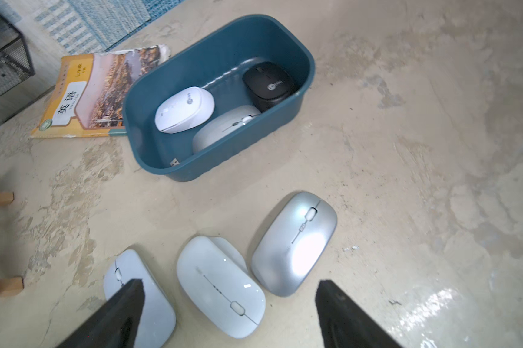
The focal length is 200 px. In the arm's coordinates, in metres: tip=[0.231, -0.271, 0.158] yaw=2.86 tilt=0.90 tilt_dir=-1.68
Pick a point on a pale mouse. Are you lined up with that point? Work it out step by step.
Pale mouse: at (218, 280)
Going straight down, the gripper lands at: (259, 277)
Offset right in the picture: about -0.040 m
Offset up in the picture: about -0.002 m
Picture right, in the arm's axes = (cos(yaw), sin(yaw)) = (cos(2.86), sin(2.86)) = (-0.961, 0.278)
Picture up, in the arm's axes = (-sin(yaw), cos(yaw)) = (-0.278, -0.961)
Move = offset right * picture right + offset up * picture up = -0.040 * (-0.961, 0.278) + (-0.002) * (-0.278, -0.961) = (0.039, -0.009) m
Target = tip + move = (0.231, -0.271) + (0.039, -0.009) = (0.270, -0.280) m
Length of the move = sqrt(0.039^2 + (-0.009)^2) = 0.040 m
Lined up (within 0.02 m)? 0.040 >= 0.02, so no
